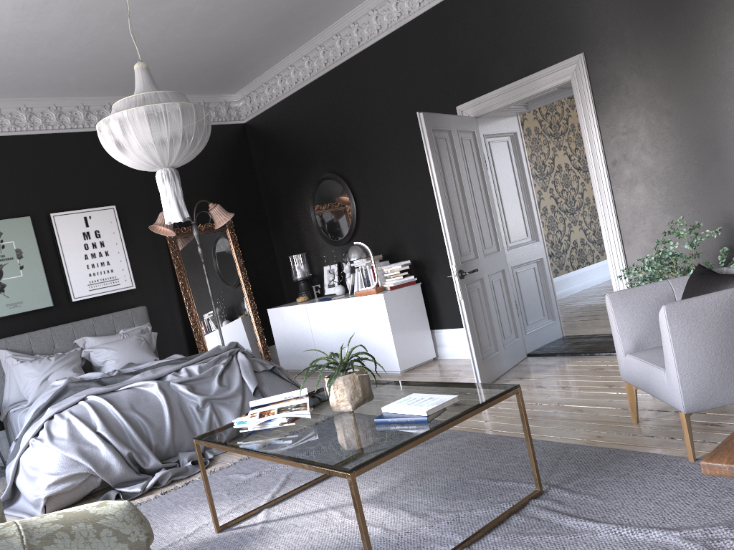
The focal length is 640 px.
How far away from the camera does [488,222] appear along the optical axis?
596 centimetres

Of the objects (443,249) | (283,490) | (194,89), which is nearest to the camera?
(283,490)

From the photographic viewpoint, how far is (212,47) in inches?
275

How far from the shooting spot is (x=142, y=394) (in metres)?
5.29

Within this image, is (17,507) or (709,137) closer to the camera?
(709,137)

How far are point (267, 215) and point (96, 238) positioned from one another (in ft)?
7.98

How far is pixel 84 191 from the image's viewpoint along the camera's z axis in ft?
25.1

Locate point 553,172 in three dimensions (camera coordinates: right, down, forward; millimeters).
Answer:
(2866, -1781, 9794)

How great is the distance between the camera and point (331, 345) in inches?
296

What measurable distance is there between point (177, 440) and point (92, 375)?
174cm

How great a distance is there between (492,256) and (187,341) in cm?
436

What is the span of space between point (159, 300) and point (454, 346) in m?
3.83

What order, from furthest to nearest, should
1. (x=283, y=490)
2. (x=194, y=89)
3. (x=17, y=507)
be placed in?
(x=194, y=89) → (x=17, y=507) → (x=283, y=490)

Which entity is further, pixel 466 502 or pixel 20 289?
pixel 20 289

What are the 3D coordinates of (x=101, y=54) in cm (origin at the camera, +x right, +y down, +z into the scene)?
(-271, -238, 648)

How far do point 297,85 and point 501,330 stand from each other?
4201 millimetres

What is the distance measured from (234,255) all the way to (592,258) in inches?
223

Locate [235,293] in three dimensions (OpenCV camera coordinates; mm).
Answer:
(-1794, 86, 8668)

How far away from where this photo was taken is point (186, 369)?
5656 mm

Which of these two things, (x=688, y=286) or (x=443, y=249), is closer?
(x=688, y=286)

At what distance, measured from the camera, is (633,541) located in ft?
8.29

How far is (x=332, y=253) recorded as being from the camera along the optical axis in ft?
25.5

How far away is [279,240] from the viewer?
9.12 meters
